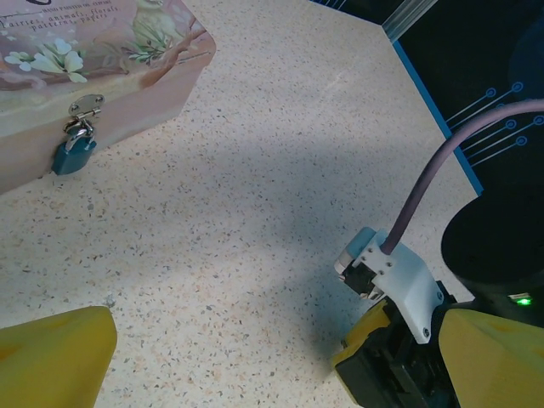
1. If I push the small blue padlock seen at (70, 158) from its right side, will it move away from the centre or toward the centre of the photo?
away from the centre
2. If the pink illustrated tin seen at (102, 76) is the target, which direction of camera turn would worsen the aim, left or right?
right
